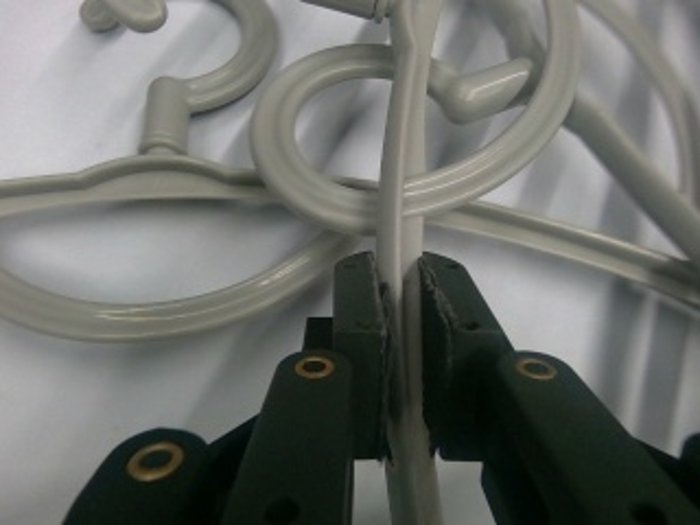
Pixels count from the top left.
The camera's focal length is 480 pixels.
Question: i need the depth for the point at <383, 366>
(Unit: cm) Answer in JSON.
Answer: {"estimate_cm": 7.6}

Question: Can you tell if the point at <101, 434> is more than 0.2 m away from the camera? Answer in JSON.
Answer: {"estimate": false}

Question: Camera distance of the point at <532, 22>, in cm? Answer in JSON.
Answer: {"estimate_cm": 13.4}

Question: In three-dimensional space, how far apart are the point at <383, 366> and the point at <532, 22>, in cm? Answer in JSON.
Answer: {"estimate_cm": 11.3}

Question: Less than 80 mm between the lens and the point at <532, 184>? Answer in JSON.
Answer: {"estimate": false}

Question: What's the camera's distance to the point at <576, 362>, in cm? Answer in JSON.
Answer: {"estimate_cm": 13.4}

